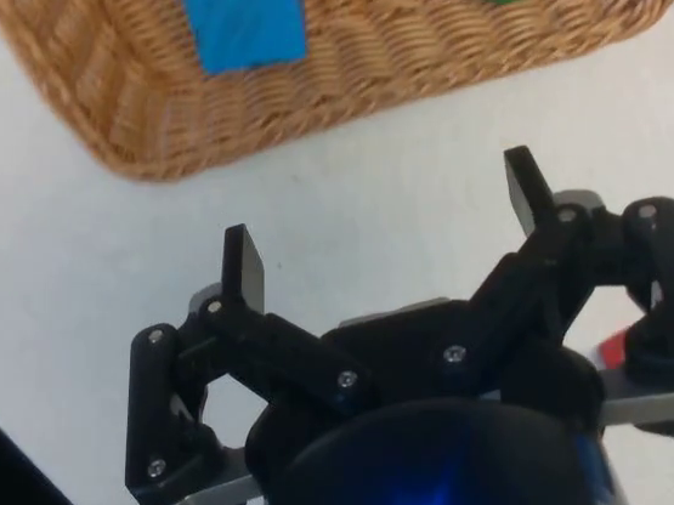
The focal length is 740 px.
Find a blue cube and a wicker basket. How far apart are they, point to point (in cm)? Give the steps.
Blue cube: at (247, 32), depth ≈ 33.3 cm
Wicker basket: at (140, 115), depth ≈ 39.9 cm
Offset in the image plane ≈ 6.5 cm
Depth offset = 39.9 - 33.3 = 6.6 cm
Total distance = √(offset in the image plane² + depth offset²) = √(6.5² + 6.6²) = 9.3 cm
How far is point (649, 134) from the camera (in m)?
0.43
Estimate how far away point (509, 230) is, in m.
0.48
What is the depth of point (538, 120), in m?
0.43
